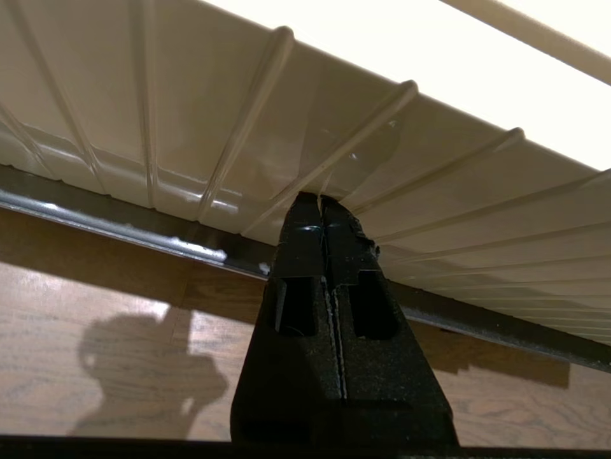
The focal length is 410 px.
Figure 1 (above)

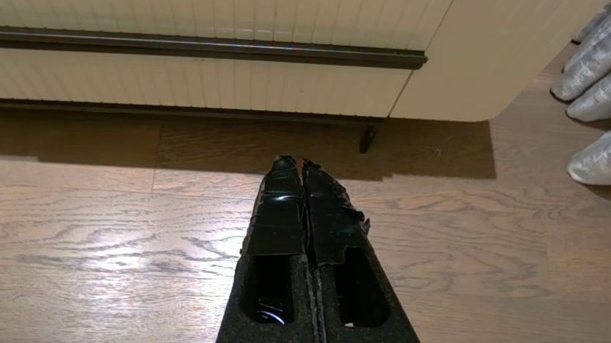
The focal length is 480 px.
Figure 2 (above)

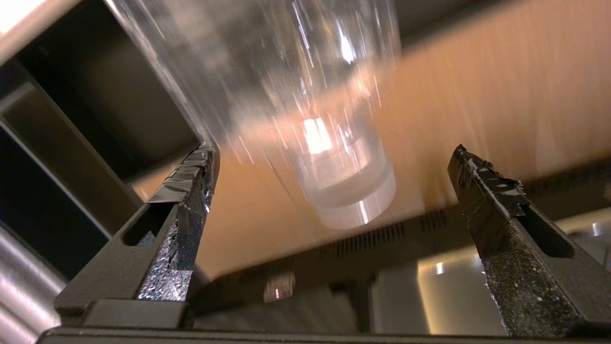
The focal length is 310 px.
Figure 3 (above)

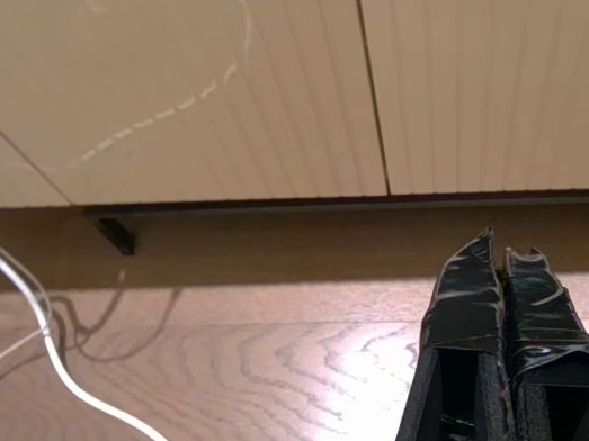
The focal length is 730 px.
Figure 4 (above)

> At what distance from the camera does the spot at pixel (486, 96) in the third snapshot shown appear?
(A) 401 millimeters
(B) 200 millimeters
A
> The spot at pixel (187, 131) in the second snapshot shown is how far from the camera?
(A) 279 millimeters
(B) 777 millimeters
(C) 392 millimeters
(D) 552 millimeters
B
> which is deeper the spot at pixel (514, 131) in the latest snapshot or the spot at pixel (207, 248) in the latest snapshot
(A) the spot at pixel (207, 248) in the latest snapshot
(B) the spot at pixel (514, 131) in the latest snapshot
A
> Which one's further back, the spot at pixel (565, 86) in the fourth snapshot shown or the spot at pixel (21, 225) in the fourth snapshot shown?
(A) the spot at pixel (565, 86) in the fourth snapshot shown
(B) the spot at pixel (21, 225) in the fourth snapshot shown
B
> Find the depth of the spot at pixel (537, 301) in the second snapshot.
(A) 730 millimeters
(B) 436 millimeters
A
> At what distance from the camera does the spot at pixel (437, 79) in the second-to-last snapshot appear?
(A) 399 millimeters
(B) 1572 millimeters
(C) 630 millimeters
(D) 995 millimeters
A
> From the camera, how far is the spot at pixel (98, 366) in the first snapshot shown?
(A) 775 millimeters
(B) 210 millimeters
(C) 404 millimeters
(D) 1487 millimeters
C
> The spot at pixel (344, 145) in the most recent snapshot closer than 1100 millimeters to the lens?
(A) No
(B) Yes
B
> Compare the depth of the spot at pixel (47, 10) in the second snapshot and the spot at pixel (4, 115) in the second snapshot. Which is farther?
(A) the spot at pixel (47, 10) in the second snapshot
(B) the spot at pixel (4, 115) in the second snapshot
B
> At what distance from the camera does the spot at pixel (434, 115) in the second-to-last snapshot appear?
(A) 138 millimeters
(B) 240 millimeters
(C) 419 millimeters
C
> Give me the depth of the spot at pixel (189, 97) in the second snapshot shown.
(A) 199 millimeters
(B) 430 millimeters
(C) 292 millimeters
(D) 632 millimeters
D
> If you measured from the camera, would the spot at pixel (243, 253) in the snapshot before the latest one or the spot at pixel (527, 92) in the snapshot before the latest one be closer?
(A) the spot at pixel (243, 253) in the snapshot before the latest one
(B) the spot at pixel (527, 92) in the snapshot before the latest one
B
